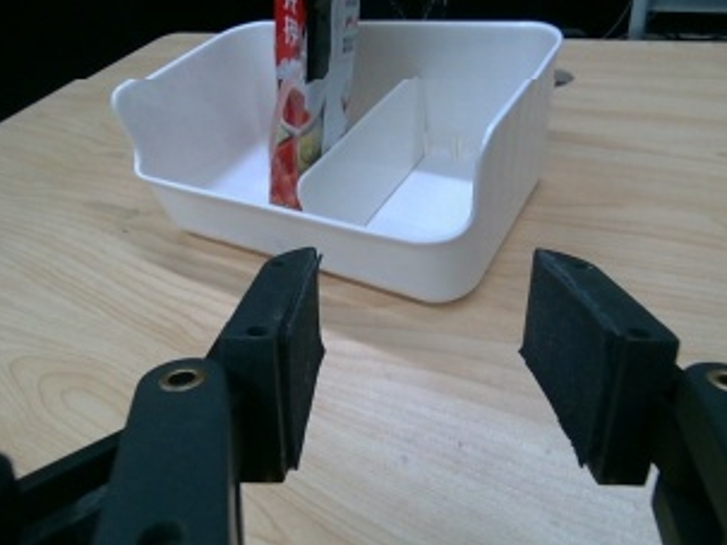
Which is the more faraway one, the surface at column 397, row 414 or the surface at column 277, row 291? surface at column 397, row 414
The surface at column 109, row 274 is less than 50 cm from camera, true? Yes.
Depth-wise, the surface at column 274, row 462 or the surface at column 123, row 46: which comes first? surface at column 274, row 462
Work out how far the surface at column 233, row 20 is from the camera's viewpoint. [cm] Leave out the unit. 155.3
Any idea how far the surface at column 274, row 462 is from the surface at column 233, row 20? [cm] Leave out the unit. 170.8
